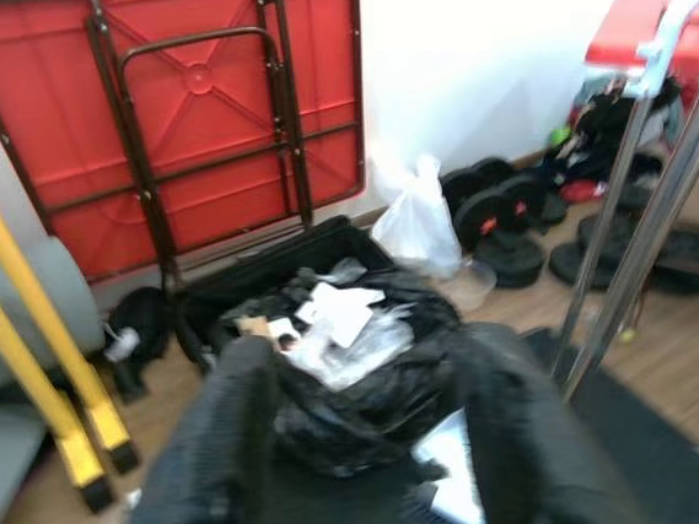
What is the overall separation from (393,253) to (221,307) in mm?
565

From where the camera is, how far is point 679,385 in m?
1.128

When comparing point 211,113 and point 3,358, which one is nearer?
point 3,358

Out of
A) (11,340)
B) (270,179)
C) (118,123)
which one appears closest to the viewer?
(11,340)

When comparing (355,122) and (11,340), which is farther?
(355,122)

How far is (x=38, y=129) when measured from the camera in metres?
0.961

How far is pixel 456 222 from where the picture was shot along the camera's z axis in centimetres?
144.5

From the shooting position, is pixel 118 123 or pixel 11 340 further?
pixel 118 123

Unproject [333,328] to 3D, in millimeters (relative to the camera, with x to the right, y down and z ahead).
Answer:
(-33, 140, 1041)

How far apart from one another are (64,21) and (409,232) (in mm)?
951

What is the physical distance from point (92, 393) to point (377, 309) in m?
0.632

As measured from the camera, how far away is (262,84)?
1161 millimetres

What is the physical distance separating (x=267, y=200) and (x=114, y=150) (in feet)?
1.307

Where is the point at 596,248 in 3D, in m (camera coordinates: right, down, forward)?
(0.363, -0.020, 0.732)

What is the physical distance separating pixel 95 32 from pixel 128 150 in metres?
0.227

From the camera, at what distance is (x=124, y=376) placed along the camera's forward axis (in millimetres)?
1130

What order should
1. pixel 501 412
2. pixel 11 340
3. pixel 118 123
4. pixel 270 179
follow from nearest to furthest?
pixel 501 412 < pixel 11 340 < pixel 118 123 < pixel 270 179

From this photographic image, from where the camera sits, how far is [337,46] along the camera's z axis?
1230mm

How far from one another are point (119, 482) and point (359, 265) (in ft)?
2.215

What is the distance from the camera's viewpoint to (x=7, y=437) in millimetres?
917

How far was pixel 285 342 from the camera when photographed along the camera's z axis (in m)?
1.057

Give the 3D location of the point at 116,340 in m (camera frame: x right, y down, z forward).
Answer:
(-0.564, 0.191, 1.177)

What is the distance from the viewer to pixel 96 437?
3.380ft
